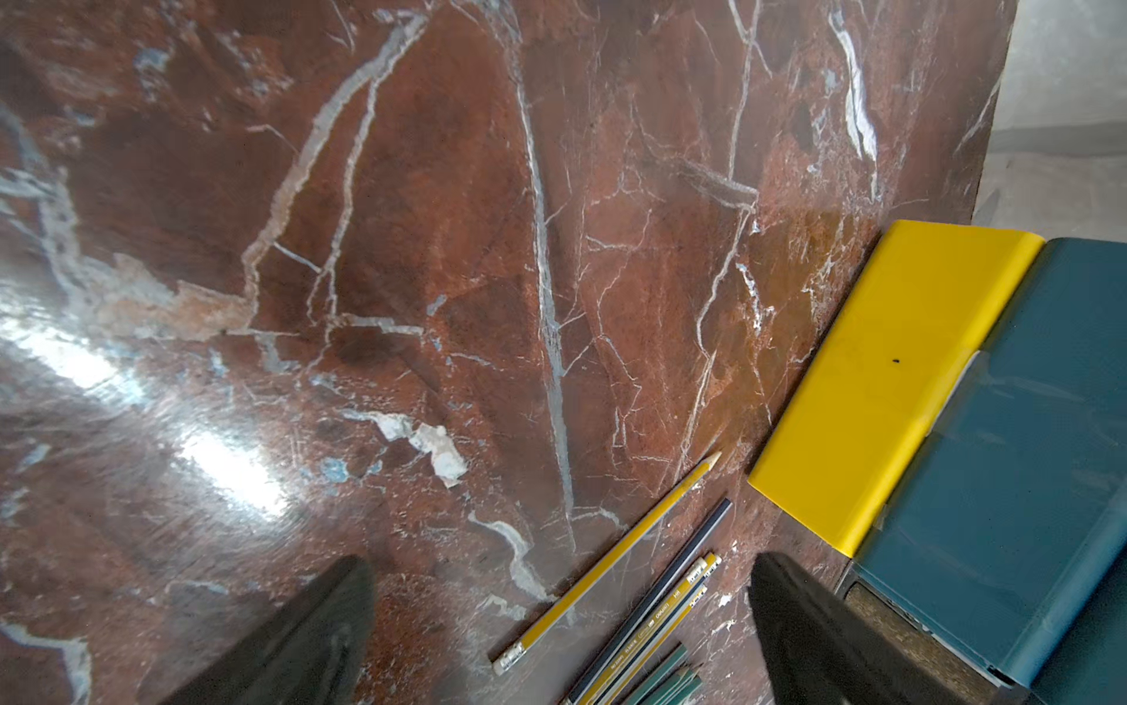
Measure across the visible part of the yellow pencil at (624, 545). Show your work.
Actual size ≈ 18.0 cm
Edge pixels: (495, 671), (720, 453)
Size in the image = sqrt((720 - 495)^2 + (671 - 453)^2) = 313 px
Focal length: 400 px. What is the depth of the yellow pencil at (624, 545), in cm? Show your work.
Distance = focal length * actual size / size in the image = 400 * 18.0 / 313 = 23.0 cm
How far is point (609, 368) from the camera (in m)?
0.189
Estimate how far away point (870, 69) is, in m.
0.216
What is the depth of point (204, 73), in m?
0.091
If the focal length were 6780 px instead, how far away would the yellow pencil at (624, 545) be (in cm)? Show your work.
Distance = focal length * actual size / size in the image = 6780 * 18.0 / 313 = 389.9 cm
